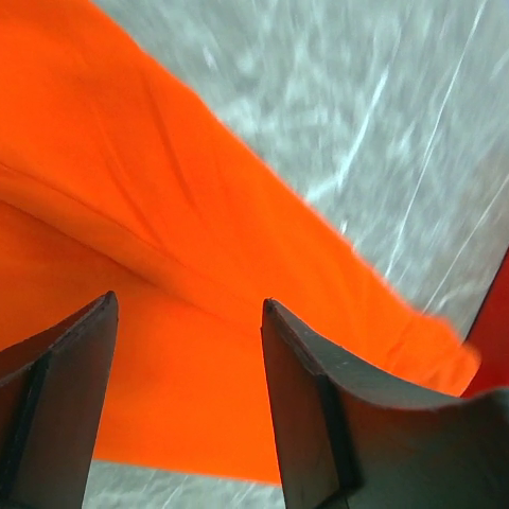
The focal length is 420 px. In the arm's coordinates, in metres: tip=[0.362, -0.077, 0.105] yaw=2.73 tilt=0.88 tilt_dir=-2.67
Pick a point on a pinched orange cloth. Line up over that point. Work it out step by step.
Pinched orange cloth: pixel (50, 172)
Spot straight below the gripper: (94, 258)
Error right in the image ≈ -0.021 m
Error up in the image ≈ 0.045 m
Image right, in the arm's axes = (cos(yaw), sin(yaw)) = (cos(2.73), sin(2.73)) = (-0.916, 0.400)
Image up, in the arm's axes = (-sin(yaw), cos(yaw)) = (-0.400, -0.916)
Move = error right · image right + error up · image up = -0.021 · (-0.916, 0.400) + 0.045 · (-0.400, -0.916) = (0.001, -0.050) m
Goal = tip + move = (0.362, -0.077) + (0.001, -0.050) = (0.363, -0.127) m
Distance to move = √(0.001² + (-0.050)²) = 0.050 m
Lined up to begin with (within 0.02 m)? 0.050 ≥ 0.02, so no
